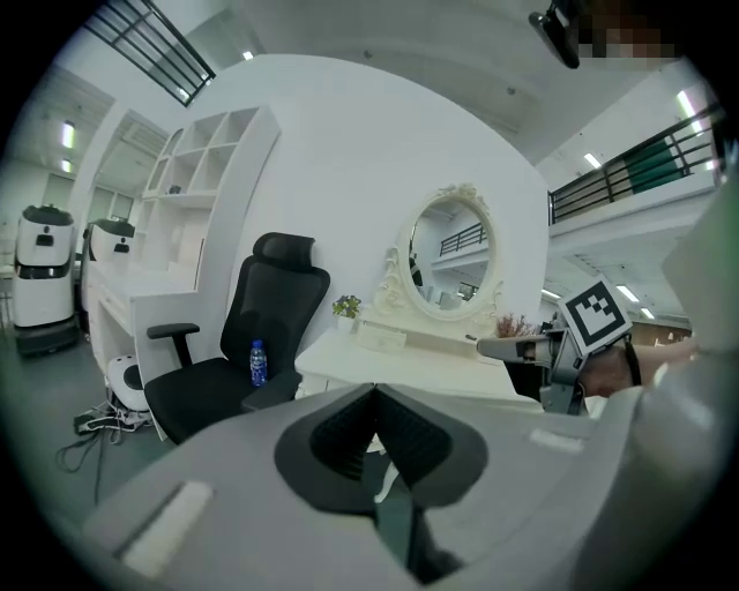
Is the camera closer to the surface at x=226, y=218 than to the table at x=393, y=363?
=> no
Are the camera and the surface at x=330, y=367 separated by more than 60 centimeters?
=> no
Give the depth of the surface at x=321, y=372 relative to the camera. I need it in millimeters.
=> I'd say 389 millimeters.
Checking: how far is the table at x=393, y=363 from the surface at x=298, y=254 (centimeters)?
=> Somewhere around 61.9 centimeters.
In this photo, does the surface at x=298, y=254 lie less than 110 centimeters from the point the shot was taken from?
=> yes
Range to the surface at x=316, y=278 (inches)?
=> Looks like 30.4 inches.
